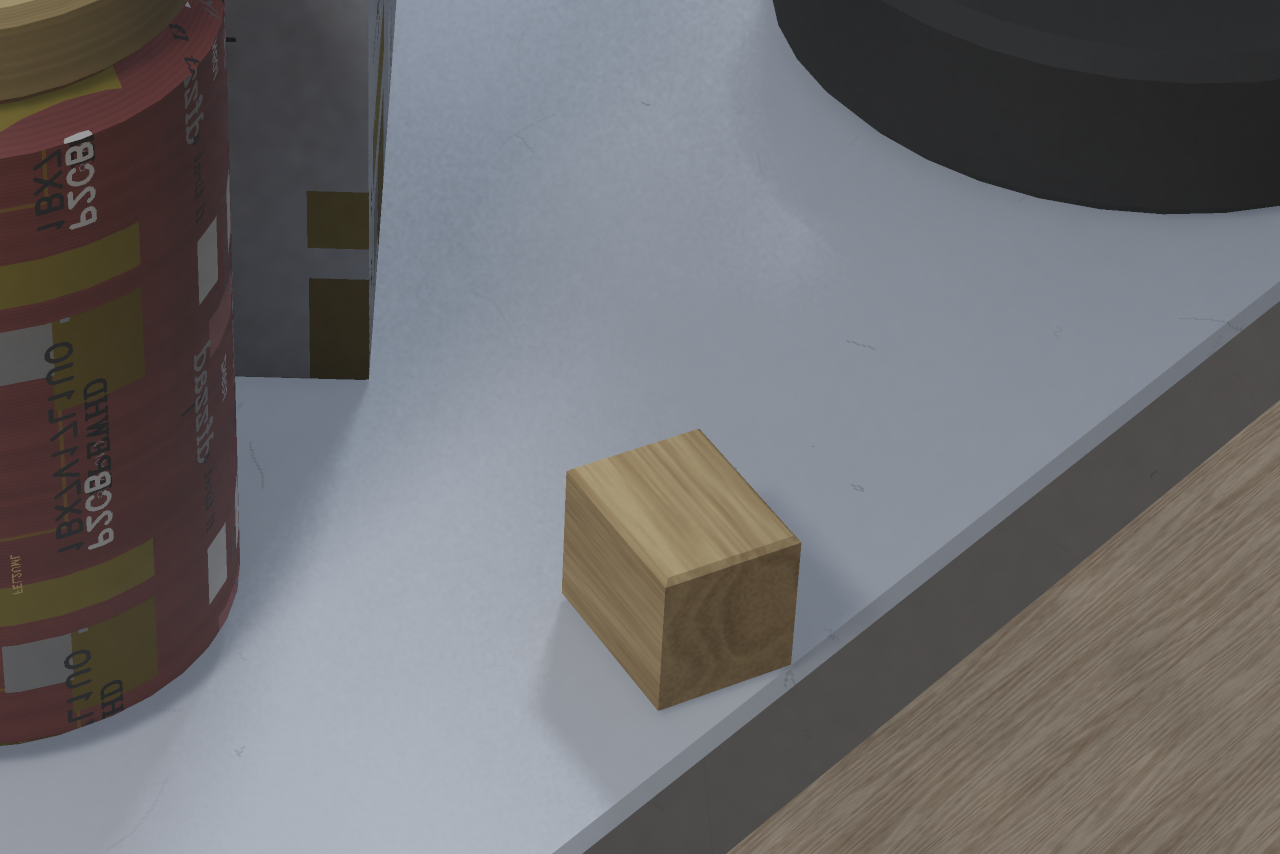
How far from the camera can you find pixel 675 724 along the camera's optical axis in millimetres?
614

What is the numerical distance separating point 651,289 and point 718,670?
0.348 feet

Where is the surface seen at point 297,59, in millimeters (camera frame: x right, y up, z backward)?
(-54, 58, -637)

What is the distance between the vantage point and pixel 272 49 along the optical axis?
63.6cm

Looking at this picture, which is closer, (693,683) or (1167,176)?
(693,683)

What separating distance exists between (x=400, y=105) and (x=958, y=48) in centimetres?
10.6

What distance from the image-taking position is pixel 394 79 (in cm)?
75.1

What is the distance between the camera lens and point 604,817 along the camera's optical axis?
1.961 feet

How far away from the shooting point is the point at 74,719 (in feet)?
1.96

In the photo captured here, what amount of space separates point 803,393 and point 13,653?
0.517 ft

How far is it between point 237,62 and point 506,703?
112 millimetres

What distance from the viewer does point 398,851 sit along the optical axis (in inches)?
23.22

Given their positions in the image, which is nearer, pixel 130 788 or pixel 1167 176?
pixel 130 788

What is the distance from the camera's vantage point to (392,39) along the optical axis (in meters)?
0.75

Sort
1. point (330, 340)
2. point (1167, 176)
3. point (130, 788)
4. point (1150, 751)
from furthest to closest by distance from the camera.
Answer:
point (1150, 751) → point (1167, 176) → point (330, 340) → point (130, 788)

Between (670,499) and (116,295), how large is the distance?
0.331ft

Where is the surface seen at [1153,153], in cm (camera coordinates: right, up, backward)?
(9.2, 4.9, -71.4)

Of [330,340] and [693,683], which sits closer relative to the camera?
[693,683]

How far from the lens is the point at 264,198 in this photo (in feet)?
2.15

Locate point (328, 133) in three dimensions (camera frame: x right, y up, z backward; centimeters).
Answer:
(-5.0, 4.7, -64.6)

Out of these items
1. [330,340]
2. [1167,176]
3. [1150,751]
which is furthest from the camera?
[1150,751]

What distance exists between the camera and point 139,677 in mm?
601

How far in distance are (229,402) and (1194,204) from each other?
205 millimetres
